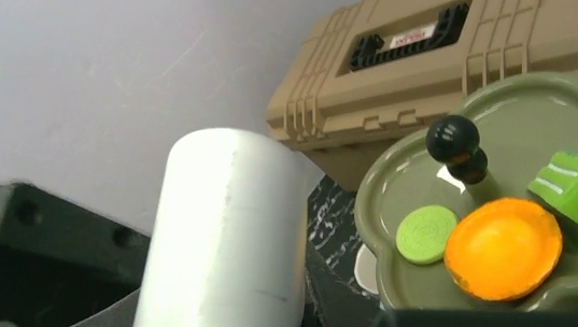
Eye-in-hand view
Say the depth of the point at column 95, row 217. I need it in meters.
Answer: 0.169 m.
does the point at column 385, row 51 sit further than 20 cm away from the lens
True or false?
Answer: True.
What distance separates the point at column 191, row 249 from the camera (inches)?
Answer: 3.1 in.
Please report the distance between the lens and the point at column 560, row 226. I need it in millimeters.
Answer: 255 mm.
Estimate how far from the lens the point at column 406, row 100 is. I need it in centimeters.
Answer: 52.3 cm.
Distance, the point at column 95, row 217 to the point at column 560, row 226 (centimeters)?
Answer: 23.6 cm.
